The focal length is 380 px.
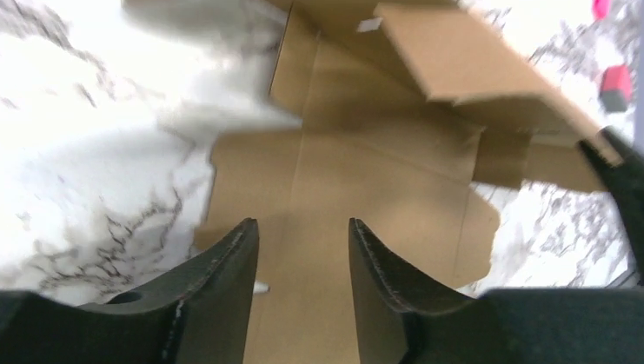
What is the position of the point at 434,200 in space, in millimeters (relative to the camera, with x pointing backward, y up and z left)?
(-282, -14, -84)

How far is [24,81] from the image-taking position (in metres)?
0.132

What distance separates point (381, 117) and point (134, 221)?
15.6 cm

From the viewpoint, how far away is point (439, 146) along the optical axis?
0.922 feet

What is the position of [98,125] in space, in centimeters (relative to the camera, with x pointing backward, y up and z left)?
(-14.7, 2.2, 8.8)

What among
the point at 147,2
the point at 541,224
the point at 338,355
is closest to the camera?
the point at 147,2

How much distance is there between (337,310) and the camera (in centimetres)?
23.1

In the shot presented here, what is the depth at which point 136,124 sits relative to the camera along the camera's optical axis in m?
0.156

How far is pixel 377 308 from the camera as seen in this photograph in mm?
74

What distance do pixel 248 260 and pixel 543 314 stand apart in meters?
0.096

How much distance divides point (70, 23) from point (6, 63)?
2.6cm

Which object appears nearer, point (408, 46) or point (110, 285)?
point (408, 46)

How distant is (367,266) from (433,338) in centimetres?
4.9

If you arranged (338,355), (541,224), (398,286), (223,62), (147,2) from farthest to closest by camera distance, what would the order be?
1. (541,224)
2. (338,355)
3. (223,62)
4. (147,2)
5. (398,286)

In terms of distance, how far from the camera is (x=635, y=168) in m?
0.159

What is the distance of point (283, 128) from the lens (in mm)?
199

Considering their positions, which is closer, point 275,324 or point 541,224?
point 275,324

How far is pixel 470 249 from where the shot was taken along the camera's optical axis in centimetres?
31.9

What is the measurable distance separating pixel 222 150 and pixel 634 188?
180 mm

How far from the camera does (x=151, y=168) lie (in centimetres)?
16.0

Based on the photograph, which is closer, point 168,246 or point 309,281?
point 168,246

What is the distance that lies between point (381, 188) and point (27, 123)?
18.5 cm

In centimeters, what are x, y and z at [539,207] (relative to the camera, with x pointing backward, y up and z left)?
(-39.9, -2.7, -23.1)
